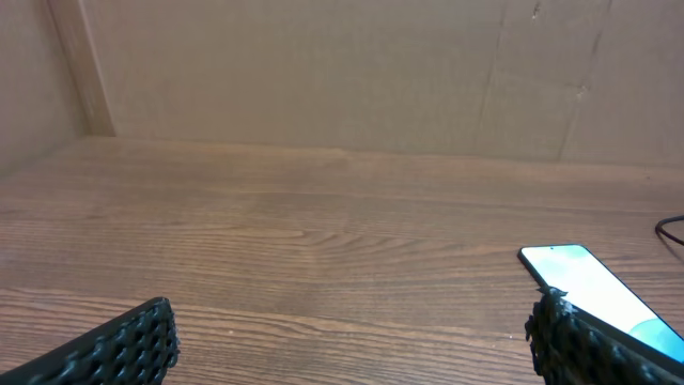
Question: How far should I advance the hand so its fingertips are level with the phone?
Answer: 20.5 cm

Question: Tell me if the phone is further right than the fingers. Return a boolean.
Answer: True

